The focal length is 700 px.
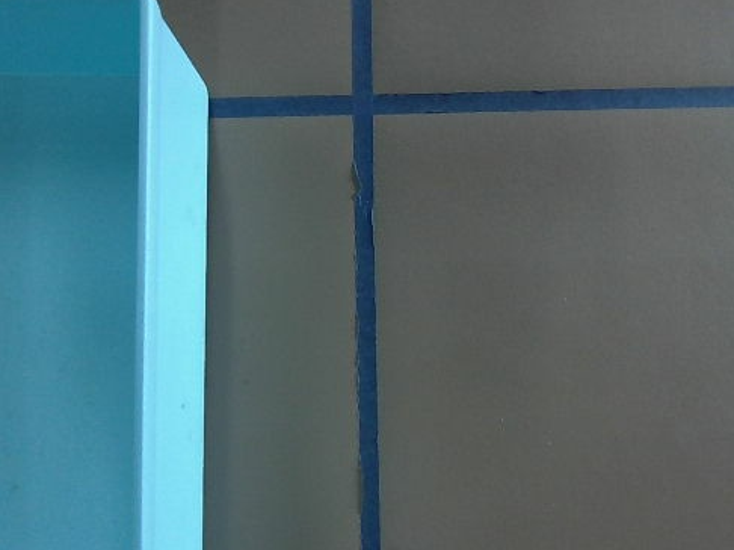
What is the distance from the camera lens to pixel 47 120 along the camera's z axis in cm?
36.6

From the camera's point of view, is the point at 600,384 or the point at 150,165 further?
the point at 600,384

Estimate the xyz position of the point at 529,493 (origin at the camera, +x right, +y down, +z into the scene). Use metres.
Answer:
(0.083, 0.112, 0.350)

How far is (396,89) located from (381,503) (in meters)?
0.212

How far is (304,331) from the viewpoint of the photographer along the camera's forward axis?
359 millimetres

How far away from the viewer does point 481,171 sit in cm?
35.5

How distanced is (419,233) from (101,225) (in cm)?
16.0

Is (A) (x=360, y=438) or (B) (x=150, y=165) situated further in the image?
(A) (x=360, y=438)

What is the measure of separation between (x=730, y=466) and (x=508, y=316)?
137mm

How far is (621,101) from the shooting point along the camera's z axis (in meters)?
0.350

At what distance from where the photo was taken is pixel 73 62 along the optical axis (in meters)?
0.349

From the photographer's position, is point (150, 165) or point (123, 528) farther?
point (123, 528)

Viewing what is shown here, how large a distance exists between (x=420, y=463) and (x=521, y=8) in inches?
9.34

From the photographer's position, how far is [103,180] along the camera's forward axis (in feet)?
1.193

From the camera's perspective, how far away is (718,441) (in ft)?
1.126

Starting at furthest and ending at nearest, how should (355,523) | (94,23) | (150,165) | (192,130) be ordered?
(355,523) > (192,130) > (94,23) > (150,165)

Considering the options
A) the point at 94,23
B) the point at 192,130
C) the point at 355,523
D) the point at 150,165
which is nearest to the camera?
the point at 150,165

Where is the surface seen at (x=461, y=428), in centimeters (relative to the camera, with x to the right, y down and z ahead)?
(4.8, 7.8, 35.3)

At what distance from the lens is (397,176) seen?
357mm

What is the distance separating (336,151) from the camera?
0.360m

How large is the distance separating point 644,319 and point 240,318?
206mm

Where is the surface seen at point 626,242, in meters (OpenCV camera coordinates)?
(0.132, -0.017, 0.349)

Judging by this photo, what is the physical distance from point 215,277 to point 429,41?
0.533ft
